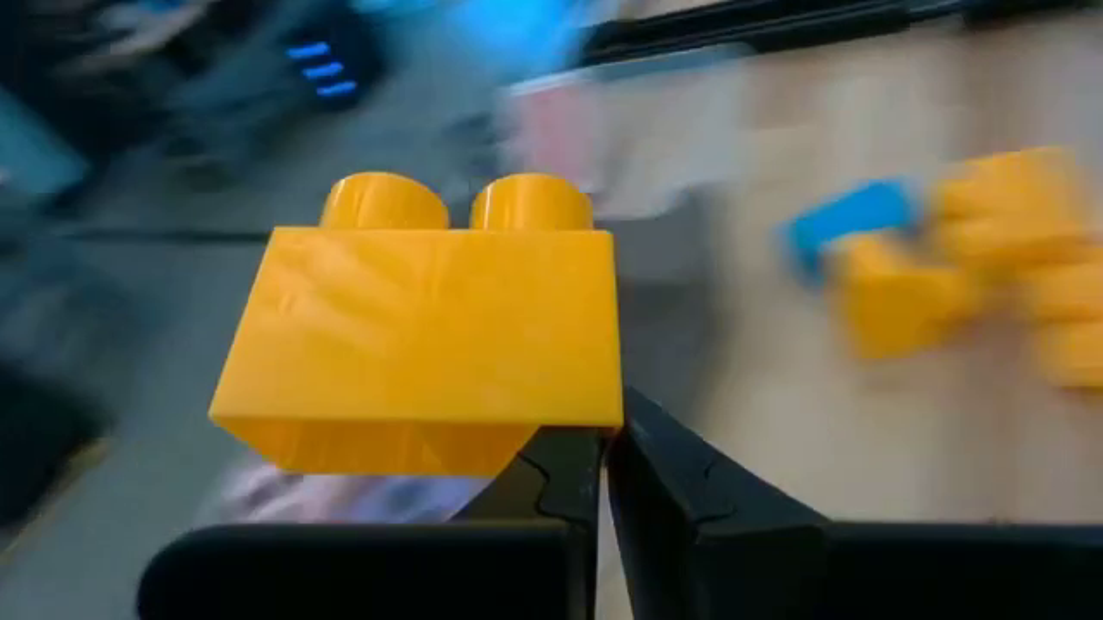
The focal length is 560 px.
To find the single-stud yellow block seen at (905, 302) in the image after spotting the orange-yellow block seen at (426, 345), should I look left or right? right
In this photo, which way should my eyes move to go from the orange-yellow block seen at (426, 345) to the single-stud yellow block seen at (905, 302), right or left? right
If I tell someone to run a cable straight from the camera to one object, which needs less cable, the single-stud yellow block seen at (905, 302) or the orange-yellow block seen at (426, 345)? the orange-yellow block
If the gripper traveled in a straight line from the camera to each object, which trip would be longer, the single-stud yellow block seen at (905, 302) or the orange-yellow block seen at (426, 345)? the single-stud yellow block
